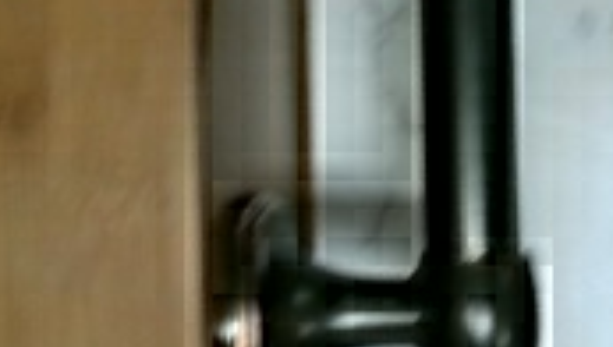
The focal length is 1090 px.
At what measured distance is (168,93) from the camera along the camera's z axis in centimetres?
19.2

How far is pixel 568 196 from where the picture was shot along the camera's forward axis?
0.307 meters

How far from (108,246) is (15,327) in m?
0.023

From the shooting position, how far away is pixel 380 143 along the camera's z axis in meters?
0.312

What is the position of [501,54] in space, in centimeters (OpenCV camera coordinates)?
(4.2, -2.5, 23.0)

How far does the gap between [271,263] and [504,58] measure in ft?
0.216

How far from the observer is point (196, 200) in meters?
0.194

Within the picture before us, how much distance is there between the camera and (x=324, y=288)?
0.235 m

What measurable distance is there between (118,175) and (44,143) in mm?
15

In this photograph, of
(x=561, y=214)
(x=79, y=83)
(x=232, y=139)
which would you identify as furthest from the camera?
(x=561, y=214)

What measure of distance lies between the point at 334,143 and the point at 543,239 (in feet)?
0.214

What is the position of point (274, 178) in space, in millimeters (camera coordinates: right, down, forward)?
(-8, 1, 270)

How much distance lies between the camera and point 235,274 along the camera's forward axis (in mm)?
220

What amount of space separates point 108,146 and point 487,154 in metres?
0.082

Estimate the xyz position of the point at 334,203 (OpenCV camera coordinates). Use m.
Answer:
(0.008, 0.009, 0.314)

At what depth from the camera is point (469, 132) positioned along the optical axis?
23.1 cm

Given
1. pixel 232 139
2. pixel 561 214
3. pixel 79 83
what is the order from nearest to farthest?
pixel 79 83
pixel 232 139
pixel 561 214

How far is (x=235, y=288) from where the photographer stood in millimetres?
219

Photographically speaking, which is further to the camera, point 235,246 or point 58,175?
point 235,246

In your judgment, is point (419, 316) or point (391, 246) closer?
point (419, 316)

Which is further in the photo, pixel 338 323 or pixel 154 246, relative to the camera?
pixel 338 323

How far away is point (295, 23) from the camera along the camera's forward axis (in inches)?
11.64
